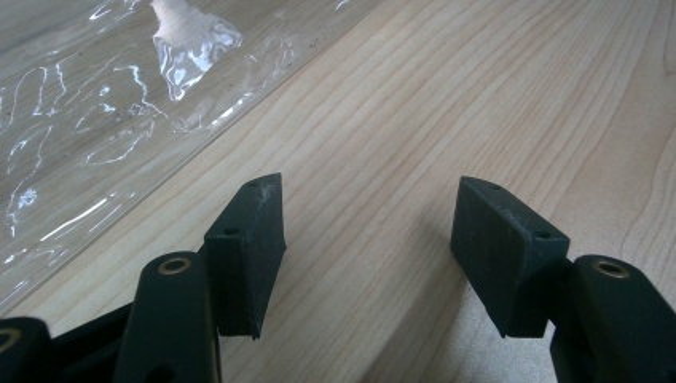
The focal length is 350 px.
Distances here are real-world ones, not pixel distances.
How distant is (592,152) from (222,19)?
16.3 centimetres

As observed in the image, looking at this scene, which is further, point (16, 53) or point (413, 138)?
point (16, 53)

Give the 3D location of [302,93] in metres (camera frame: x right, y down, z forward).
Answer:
(-0.014, -0.039, 0.138)

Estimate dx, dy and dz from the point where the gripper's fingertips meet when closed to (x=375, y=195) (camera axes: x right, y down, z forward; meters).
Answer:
(0.003, -0.006, 0.003)

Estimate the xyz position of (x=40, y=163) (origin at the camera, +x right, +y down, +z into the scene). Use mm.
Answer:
(-105, -10, 122)

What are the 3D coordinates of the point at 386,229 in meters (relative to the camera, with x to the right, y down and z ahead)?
(0.015, 0.012, 0.111)

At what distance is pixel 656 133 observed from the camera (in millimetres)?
129

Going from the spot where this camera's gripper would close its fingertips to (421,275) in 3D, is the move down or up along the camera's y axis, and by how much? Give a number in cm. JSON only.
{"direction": "down", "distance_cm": 1.8}

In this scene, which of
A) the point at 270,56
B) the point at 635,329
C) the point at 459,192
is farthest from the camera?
the point at 270,56

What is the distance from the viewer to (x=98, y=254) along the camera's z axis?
10.6 centimetres

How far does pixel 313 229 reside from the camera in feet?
0.362

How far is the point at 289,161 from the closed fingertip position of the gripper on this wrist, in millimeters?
33

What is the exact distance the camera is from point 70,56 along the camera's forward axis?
0.147m

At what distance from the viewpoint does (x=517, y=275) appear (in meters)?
0.068

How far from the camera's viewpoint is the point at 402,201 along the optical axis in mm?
115

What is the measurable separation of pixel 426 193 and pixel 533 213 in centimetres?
4.5

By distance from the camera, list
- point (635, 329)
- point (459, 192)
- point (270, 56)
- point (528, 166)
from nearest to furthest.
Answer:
point (635, 329)
point (459, 192)
point (528, 166)
point (270, 56)

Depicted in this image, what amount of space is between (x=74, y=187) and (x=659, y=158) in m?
0.206

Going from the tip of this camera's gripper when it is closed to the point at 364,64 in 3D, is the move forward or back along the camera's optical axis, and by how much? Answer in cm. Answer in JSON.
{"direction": "forward", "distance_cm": 3.2}

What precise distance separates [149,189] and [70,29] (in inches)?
3.94

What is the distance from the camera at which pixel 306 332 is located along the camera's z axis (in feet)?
0.314

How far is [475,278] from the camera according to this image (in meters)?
0.083

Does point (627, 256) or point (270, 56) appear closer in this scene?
point (627, 256)

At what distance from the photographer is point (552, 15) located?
6.37 inches

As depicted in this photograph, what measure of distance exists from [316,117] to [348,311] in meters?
0.072

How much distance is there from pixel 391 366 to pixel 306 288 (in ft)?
0.102
